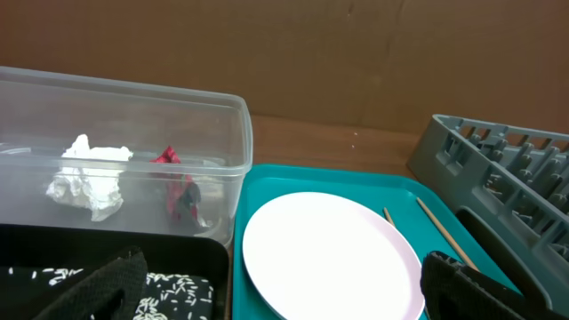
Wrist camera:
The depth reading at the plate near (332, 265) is 298 mm.
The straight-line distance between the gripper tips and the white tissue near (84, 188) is 221 mm.
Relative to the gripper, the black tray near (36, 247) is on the left.
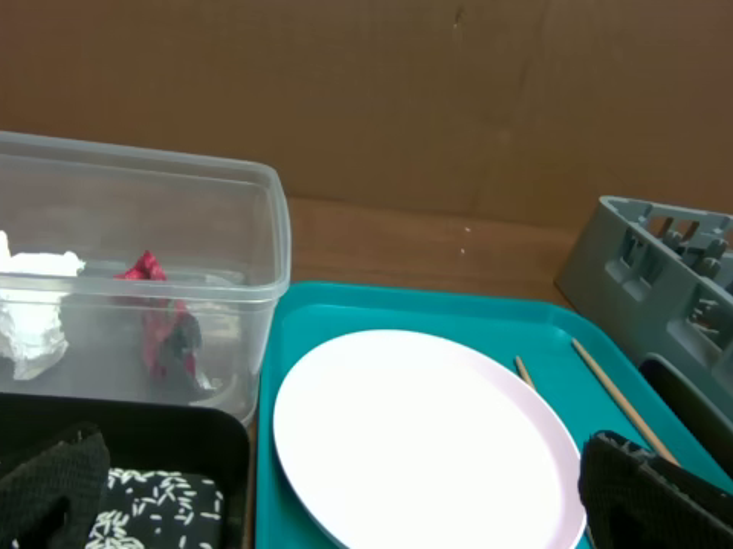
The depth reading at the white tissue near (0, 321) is 238 mm.
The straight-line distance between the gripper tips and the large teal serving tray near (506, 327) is 380 mm.
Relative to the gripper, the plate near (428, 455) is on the right.
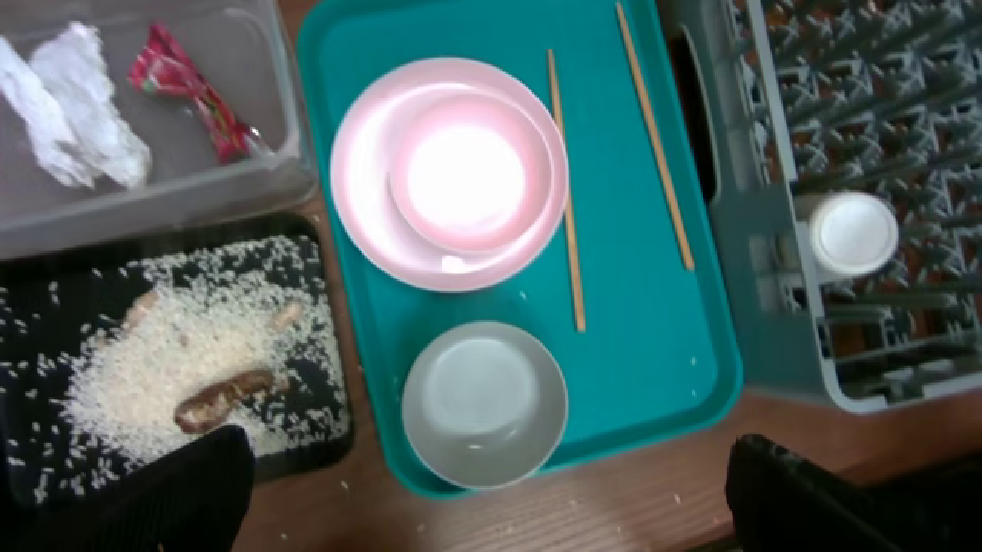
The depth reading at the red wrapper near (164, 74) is 365 mm.
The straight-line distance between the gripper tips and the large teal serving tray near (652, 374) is 357 mm.
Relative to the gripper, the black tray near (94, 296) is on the left.
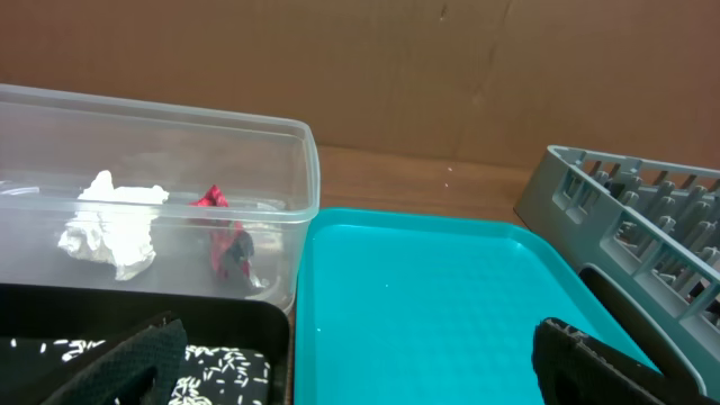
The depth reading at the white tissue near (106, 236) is 238 mm.
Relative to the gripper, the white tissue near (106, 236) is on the left.
